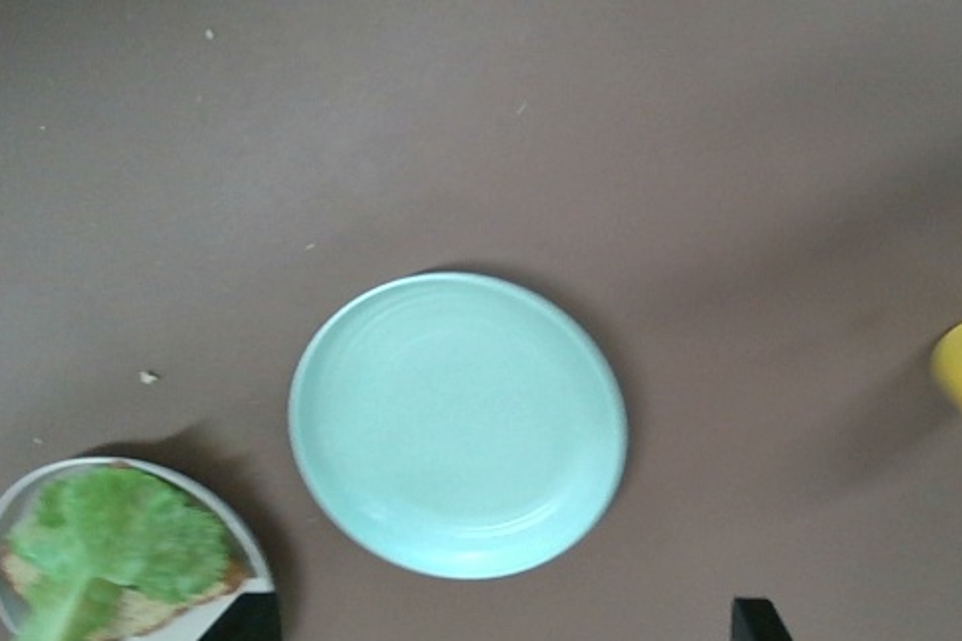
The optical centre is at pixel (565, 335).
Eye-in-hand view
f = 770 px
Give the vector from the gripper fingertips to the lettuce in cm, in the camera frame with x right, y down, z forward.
(-26.6, 5.8, 29.4)
